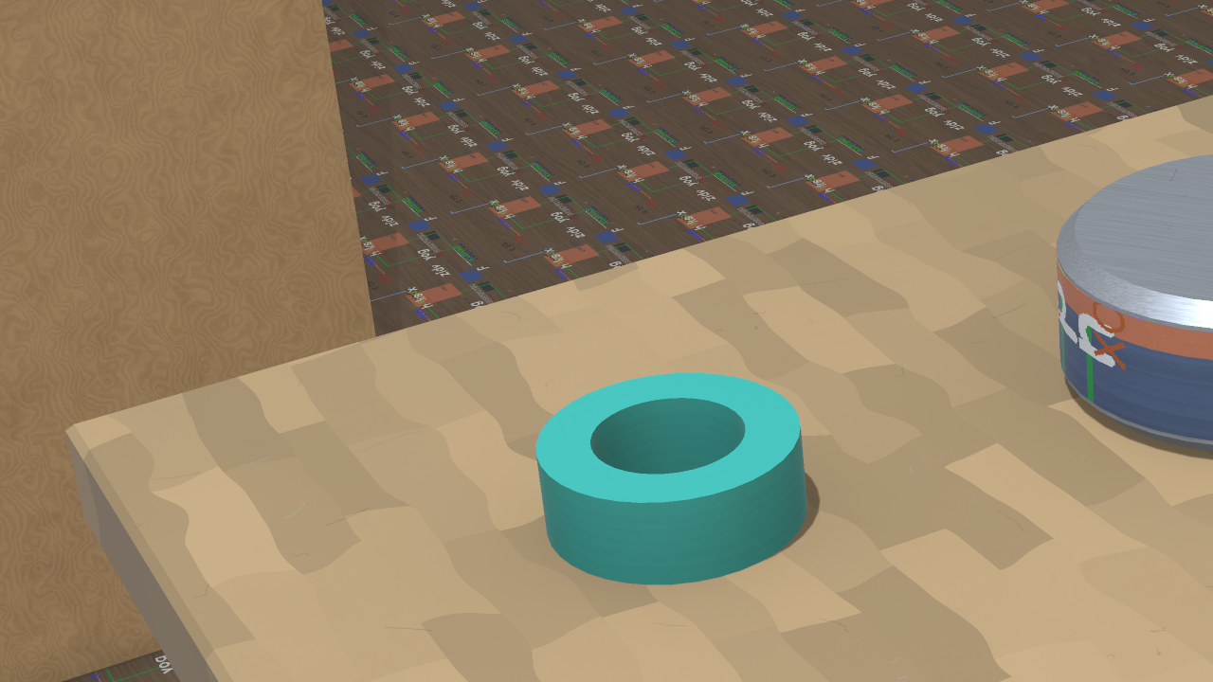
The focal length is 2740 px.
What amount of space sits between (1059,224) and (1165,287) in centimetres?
11.6

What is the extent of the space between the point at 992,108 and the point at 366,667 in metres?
2.69

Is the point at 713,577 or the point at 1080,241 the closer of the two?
the point at 713,577

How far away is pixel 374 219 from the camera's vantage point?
3.06 m

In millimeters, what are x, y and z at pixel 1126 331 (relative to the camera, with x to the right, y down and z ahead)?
(107, -2, 566)

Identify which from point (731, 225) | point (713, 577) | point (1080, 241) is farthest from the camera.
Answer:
point (731, 225)

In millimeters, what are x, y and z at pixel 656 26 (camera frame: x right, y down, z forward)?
(64, -404, 3518)

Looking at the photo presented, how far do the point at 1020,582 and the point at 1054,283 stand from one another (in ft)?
0.43

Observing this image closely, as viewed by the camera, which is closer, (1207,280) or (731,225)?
(1207,280)

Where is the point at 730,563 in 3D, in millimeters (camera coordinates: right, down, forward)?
(25, 44, 547)

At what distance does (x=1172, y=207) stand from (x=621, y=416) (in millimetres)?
130

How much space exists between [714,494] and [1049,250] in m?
0.16

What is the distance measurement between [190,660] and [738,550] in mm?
115

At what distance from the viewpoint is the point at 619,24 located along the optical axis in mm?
3539

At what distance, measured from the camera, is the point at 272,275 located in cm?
220.7

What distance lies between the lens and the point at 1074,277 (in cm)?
57.9

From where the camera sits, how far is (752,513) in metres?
0.55

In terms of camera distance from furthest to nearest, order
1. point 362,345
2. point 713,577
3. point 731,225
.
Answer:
1. point 731,225
2. point 362,345
3. point 713,577

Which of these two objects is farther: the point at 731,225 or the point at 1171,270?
the point at 731,225

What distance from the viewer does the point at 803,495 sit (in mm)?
561

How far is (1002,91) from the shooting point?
10.496ft

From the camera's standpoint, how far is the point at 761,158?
3.10 meters

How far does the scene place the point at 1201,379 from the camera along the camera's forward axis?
55.9cm
